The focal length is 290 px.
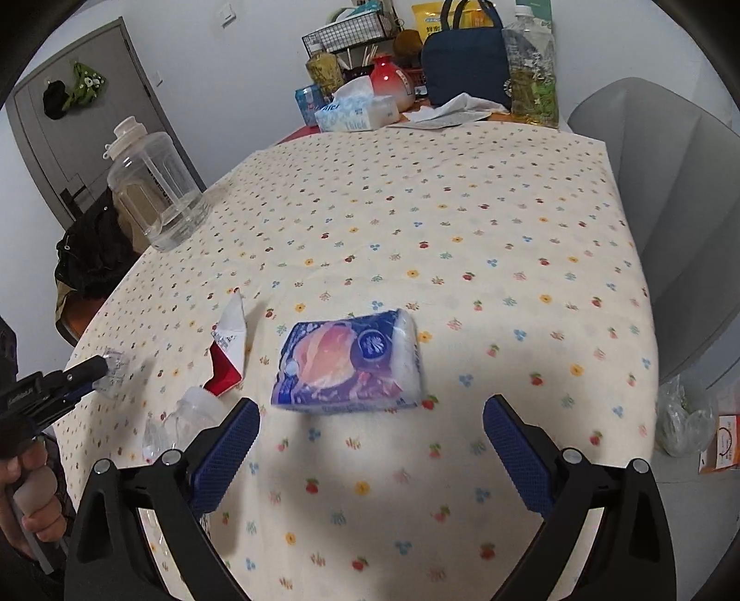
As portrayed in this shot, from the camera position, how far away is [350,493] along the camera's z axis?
0.115m

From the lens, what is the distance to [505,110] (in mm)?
380

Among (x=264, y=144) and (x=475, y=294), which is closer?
(x=475, y=294)

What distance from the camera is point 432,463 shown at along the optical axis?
0.116 meters

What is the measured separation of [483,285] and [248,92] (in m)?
1.283

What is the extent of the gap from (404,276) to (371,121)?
36.9 centimetres

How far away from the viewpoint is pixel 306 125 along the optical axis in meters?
0.583

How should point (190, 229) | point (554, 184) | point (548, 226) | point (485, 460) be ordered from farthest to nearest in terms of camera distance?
point (190, 229)
point (554, 184)
point (548, 226)
point (485, 460)

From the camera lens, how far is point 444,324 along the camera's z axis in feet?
0.523

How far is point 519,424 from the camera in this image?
0.083 metres

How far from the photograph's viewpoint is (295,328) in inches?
6.35

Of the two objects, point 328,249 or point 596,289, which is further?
point 328,249

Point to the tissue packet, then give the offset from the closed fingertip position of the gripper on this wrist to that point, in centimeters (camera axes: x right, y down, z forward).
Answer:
[346, 365], offset (-1.2, -1.3, 0.6)

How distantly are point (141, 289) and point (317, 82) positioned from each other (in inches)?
25.52

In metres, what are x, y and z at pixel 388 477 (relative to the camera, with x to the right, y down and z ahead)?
(0.008, 0.074, 0.117)

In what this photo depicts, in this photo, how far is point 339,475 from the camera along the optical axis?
0.122 m

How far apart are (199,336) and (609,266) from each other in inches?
12.96

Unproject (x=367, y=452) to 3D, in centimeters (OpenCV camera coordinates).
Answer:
(-0.1, 6.6, 12.7)
